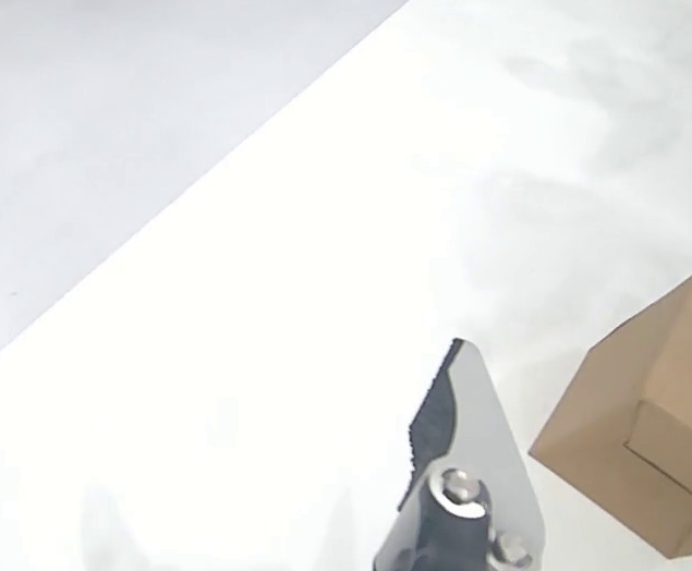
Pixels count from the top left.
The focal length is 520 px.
The Euclidean distance from the surface at (210, 379) to the surface at (429, 108) measures 11 in.
The camera sees the surface at (686, 162) at a depth of 18 in.
The 3D distance between the surface at (36, 155) and the surface at (469, 486) comes to 52 in.
The surface at (398, 146) and the surface at (686, 162) are 8 in apart.
From the look of it, the surface at (36, 155) is 44 in from the camera.
